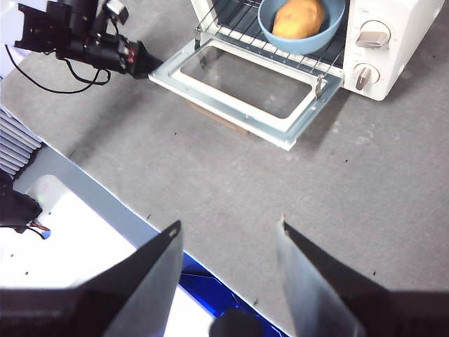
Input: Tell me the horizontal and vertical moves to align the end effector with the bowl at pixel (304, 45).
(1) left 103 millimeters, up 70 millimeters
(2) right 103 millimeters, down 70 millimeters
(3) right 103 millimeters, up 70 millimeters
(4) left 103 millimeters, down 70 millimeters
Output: 3
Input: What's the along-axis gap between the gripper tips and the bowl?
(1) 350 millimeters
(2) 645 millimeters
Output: 1
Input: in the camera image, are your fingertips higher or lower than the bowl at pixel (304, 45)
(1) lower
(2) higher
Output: 1
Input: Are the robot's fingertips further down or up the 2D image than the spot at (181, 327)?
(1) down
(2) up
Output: 2
